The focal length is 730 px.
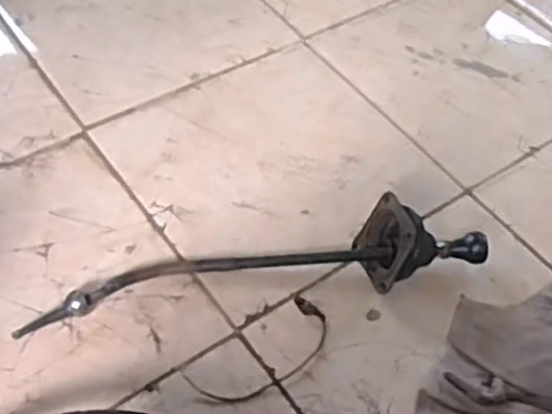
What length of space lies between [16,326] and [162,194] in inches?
10.10

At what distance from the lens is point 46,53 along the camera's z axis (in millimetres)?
1152

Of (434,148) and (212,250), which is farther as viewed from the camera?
(434,148)

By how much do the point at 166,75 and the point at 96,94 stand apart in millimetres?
110

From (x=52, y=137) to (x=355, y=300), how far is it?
1.596 ft

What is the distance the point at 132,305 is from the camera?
0.900 m

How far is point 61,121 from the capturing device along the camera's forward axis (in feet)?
3.512

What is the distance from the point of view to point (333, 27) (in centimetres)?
123.9

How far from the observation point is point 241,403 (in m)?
0.838

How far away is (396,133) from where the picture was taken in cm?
110.2

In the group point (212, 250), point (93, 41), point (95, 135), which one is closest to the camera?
point (212, 250)

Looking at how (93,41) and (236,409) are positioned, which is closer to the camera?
(236,409)

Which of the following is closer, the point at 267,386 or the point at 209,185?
the point at 267,386

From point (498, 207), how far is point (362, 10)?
0.451 metres

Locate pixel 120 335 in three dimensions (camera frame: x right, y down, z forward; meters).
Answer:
(-0.182, 0.151, 0.874)

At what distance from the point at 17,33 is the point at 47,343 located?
0.549 meters

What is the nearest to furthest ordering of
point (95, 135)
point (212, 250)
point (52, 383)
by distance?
1. point (52, 383)
2. point (212, 250)
3. point (95, 135)

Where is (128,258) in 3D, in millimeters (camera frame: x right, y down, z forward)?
(-189, 66, 949)

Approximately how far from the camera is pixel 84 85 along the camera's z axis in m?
1.109

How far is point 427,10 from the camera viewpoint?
4.218ft

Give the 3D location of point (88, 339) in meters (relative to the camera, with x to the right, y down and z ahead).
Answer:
(-0.219, 0.154, 0.868)

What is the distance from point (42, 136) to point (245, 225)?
0.322m

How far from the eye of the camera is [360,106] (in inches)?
44.39
